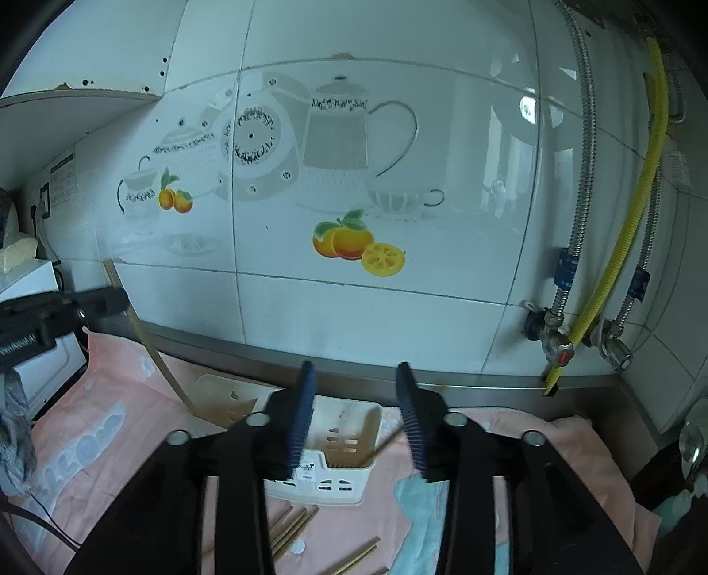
Length of the straight line joining the spot at pixel (x=289, y=206) and the spot at pixel (x=367, y=90) (mm)? A rough figure will do.
Answer:
148 millimeters
Estimate the distance that separates the spot at pixel (x=131, y=215) and the spot at pixel (x=303, y=397). Give it in mm. A rough figure will do.
Answer:
406 millimeters
Tell me how far into the scene the spot at pixel (x=552, y=350) sits, measured from the camera. Give it in mm. A rough figure will do.
Answer:
235 millimeters
Would you say the spot at pixel (x=131, y=215) or the spot at pixel (x=367, y=90) is farther from the camera?
Answer:
The spot at pixel (x=131, y=215)
What is the depth value of the spot at pixel (x=289, y=206) (mm)? A rough figure will do.
Answer:
273 millimeters
Between the spot at pixel (x=258, y=88) and the spot at pixel (x=303, y=397), which is nearer the lens?
Answer:
The spot at pixel (x=303, y=397)
Does the spot at pixel (x=313, y=495) sit beyond the 140 millimeters mark from the camera? (Y/N)
Answer:
Y
If you measured straight from the spot at pixel (x=552, y=350) to the spot at pixel (x=258, y=88) with a ruler, what would you get (mm)? A rough figure will do.
Answer:
426 millimeters
